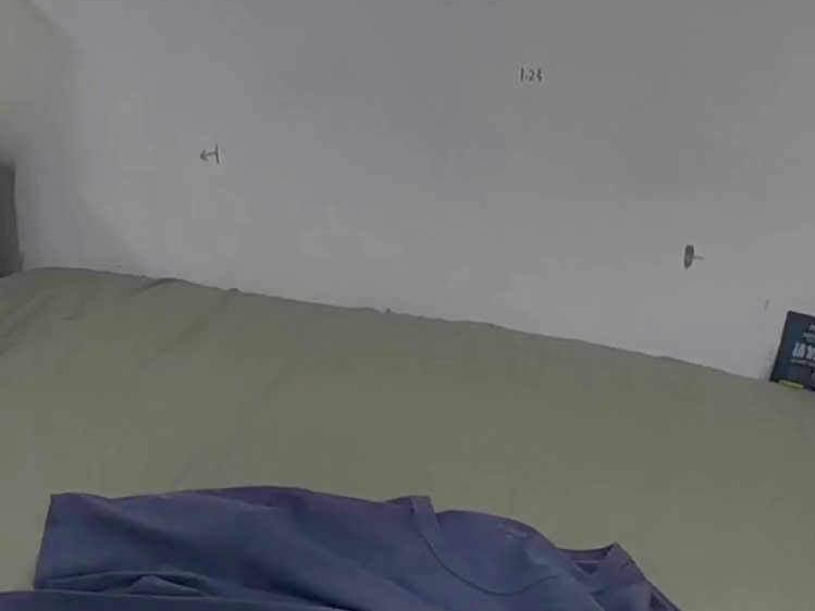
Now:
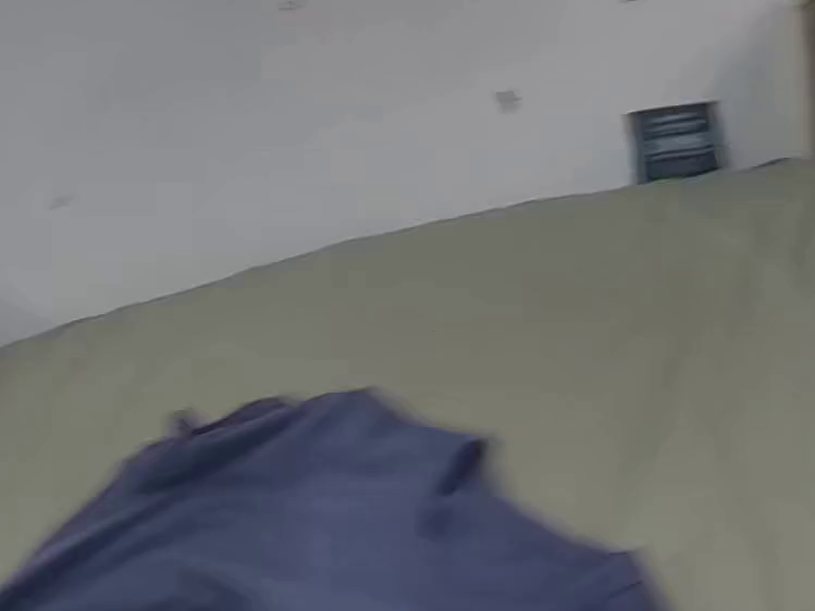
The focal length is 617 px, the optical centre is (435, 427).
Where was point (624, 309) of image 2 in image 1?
[774, 532]
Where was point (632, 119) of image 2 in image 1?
[791, 318]
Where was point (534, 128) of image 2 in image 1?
[699, 291]
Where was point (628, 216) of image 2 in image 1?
[772, 421]
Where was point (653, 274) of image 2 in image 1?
[799, 502]
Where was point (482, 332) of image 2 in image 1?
[641, 504]
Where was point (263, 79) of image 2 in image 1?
[468, 132]
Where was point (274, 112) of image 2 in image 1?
[464, 168]
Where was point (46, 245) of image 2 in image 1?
[173, 190]
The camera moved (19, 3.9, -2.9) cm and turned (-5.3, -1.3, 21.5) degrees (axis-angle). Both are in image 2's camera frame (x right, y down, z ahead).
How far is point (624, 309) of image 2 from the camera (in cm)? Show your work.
In image 1: (774, 532)
Lens distortion: too large to triangulate
Depth ~ 62.6 cm
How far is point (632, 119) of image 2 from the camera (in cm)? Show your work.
In image 1: (791, 318)
Lens distortion: too large to triangulate
Depth ~ 105.0 cm
